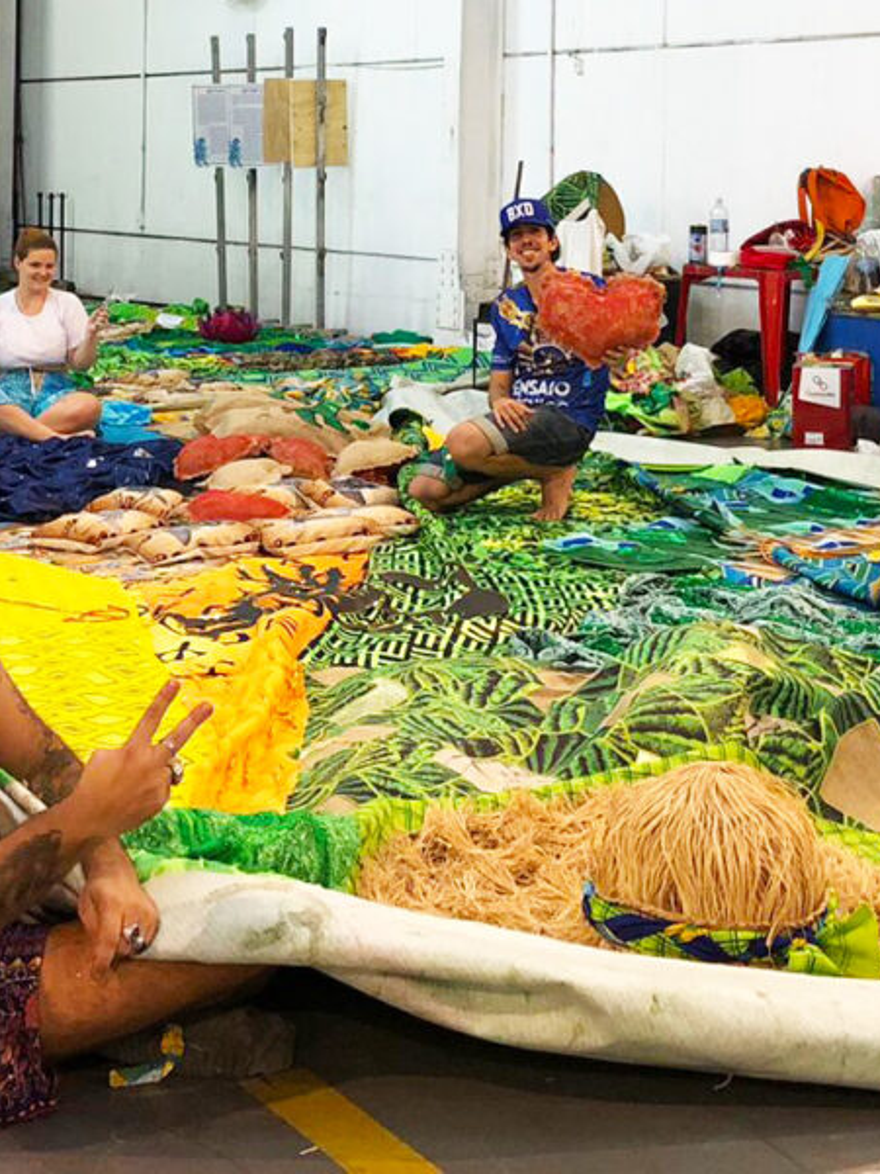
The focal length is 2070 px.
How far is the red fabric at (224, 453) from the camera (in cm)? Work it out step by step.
Endpoints: (174, 474), (268, 438)
Physical size ~ 41.1 cm
Size in the image = sqrt((268 - 174)**2 + (474 - 438)**2) = 101 px
Distance = focal length * physical size / size in the image = 2070 * 41.1 / 101 = 842.3 cm
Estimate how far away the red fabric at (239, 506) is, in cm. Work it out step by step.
Endpoints: (186, 506), (289, 506)
Physical size ~ 37.4 cm
Size in the image = 289 - 186 = 103 px
Distance = focal length * physical size / size in the image = 2070 * 37.4 / 103 = 751.6 cm
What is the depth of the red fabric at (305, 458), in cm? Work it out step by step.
Endpoints: (267, 450), (333, 464)
Physical size ~ 27.9 cm
Size in the image = sqrt((333 - 267)**2 + (464 - 450)**2) = 67 px
Distance = focal length * physical size / size in the image = 2070 * 27.9 / 67 = 862.0 cm
